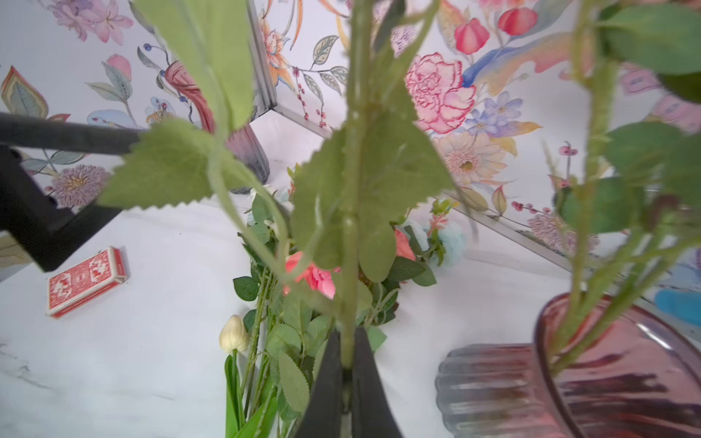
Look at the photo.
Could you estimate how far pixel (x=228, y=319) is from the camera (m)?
0.362 meters
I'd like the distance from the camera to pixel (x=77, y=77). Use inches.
16.2 inches
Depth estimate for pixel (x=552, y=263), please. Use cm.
40.5 centimeters
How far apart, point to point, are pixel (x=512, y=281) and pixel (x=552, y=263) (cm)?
8.6 centimeters
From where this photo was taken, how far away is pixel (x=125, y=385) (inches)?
12.5 inches
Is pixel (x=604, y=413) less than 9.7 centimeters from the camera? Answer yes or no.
no
